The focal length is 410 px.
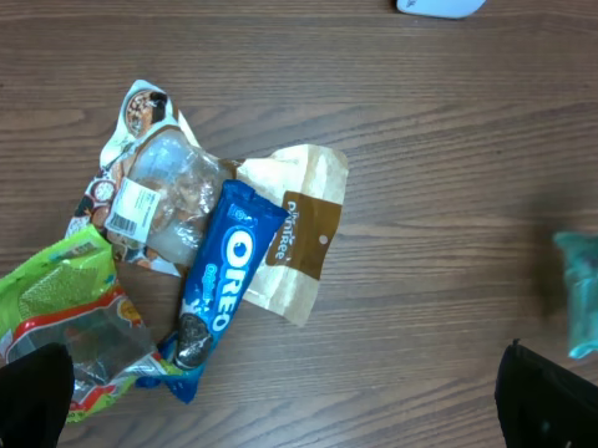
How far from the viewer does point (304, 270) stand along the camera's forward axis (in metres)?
0.360

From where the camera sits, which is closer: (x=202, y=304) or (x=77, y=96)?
(x=202, y=304)

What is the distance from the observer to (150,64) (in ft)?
1.226

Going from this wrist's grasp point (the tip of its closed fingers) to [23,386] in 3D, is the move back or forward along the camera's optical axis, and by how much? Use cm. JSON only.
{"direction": "back", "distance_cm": 2.2}

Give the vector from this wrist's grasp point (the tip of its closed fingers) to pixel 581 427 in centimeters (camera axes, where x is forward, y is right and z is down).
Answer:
(-3.1, 4.9, -0.3)

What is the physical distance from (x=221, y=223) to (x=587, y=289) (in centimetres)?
32.6

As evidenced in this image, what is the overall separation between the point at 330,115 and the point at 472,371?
300 millimetres

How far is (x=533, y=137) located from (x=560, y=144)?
0.110 ft

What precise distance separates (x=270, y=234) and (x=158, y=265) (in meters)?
0.110

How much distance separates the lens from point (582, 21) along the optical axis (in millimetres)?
473

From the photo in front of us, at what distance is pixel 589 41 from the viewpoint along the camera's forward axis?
473 millimetres

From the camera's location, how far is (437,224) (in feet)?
1.389

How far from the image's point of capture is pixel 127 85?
368 millimetres

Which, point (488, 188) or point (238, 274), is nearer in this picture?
point (238, 274)

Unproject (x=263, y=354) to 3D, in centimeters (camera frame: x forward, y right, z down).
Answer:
(38.1, -3.4, 12.3)

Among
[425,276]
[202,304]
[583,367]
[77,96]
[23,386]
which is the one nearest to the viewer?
[23,386]

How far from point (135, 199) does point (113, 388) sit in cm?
14.8

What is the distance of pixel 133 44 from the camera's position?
14.63 inches

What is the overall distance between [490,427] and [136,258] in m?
0.393

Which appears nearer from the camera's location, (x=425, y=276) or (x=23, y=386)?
(x=23, y=386)

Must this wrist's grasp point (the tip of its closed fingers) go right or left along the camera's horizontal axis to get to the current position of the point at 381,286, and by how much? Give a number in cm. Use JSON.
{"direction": "right", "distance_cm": 8.8}

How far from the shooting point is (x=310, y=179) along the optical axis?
1.124ft

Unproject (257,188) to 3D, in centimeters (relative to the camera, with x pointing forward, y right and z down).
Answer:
(33.5, -3.5, -2.9)

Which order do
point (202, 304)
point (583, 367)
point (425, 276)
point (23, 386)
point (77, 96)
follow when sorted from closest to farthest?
point (23, 386)
point (202, 304)
point (77, 96)
point (425, 276)
point (583, 367)

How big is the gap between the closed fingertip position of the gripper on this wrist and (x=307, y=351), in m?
0.308

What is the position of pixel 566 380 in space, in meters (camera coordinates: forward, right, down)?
(0.077, 0.049, 0.029)

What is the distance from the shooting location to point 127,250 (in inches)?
13.83
